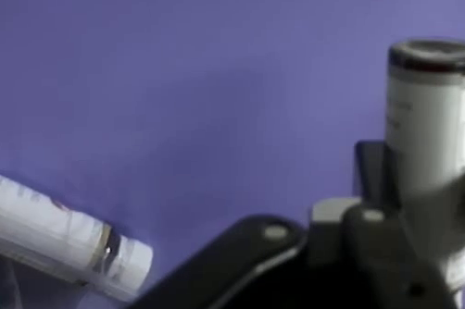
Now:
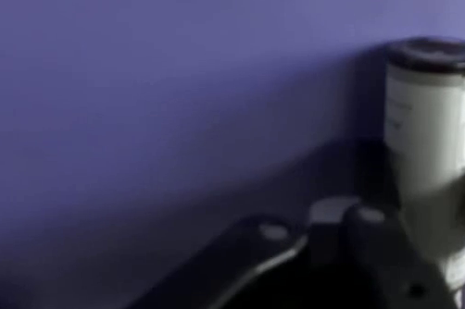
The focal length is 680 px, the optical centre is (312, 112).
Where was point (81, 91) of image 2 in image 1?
[173, 85]
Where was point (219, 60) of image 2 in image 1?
[261, 65]
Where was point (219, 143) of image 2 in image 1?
[261, 119]
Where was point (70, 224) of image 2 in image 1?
[164, 172]
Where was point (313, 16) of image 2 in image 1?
[323, 35]
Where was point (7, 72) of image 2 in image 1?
[128, 73]
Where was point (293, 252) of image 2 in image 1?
on the gripper
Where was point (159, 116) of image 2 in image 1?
[222, 101]
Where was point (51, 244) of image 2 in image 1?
[151, 186]
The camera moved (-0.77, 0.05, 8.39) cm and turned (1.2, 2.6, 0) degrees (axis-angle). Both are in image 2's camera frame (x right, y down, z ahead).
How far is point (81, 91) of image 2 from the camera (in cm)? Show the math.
Match in image 1: (173, 85)
Lens distortion: small
Without the rotation = (173, 85) rotated by (-1.2, -2.6, 0) degrees = (141, 99)
Parallax in x = 141 - 81 = 60 px
Pixels from centre = 141 - 312 = -171 px
Depth = (focal length × move right - pixels from centre × move ahead) / parallax = (680 × (-0.77) - (-171) × 8.39) / 60 = (-523.6 - (-1434.69)) / 60 = 911.09 / 60 = 15.2 cm
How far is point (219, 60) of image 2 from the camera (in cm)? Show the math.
Match in image 1: (261, 65)
Lens distortion: small
Without the rotation = (261, 65) rotated by (-1.2, -2.6, 0) degrees = (230, 79)
Parallax in y = 79 - 60 = 19 px
Pixels from centre = 79 - 112 = -33 px
Depth = (focal length × move down - pixels from centre × move ahead) / parallax = (680 × 0.05 - (-33) × 8.39) / 19 = (34 - (-276.87)) / 19 = 310.87 / 19 = 16.4 cm
